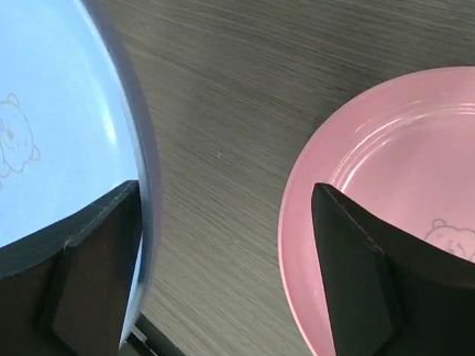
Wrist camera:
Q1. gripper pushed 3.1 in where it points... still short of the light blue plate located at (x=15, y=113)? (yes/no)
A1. no

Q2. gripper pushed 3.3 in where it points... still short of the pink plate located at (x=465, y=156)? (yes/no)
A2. no

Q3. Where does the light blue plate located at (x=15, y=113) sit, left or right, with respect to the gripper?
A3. left

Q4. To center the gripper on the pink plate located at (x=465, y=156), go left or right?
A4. right

